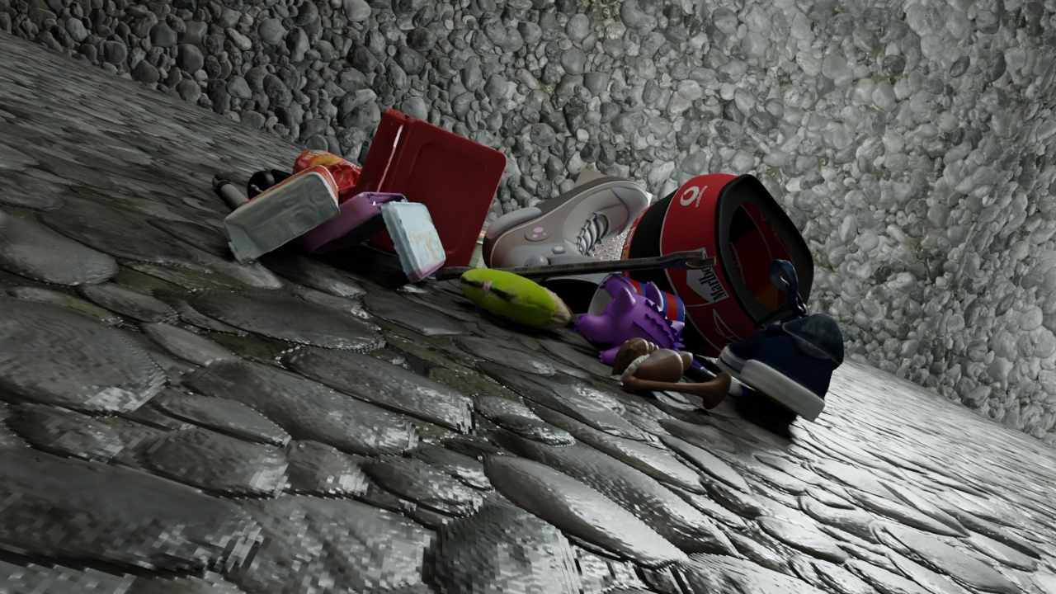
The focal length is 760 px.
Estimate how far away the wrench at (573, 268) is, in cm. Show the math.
Edge pixels: (434, 277), (714, 258)
Real size across the line of sight ≈ 27.4 cm
Size in pixels = √((714 - 434)² + (277 - 258)²) = 281 px
Depth = focal length × real size / size in pixels = 760 × 27.4 / 281 = 74.1 cm
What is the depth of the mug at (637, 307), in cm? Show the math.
Edge pixels: (577, 323), (684, 323)
Real size across the line of sight ≈ 11.3 cm
Size in pixels = 684 - 577 = 107 px
Depth = focal length × real size / size in pixels = 760 × 11.3 / 107 = 80.3 cm
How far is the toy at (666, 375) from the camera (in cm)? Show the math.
Edge pixels: (614, 357), (729, 392)
Real size across the line of sight ≈ 10.0 cm
Size in pixels = √((729 - 614)² + (392 - 357)²) = 120 px
Depth = focal length × real size / size in pixels = 760 × 10.0 / 120 = 63.3 cm
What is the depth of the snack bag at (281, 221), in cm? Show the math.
Edge pixels: (228, 243), (335, 185)
Real size across the line of sight ≈ 9.9 cm
Size in pixels = √((335 - 228)² + (243 - 185)²) = 122 px
Depth = focal length × real size / size in pixels = 760 × 9.9 / 122 = 61.7 cm
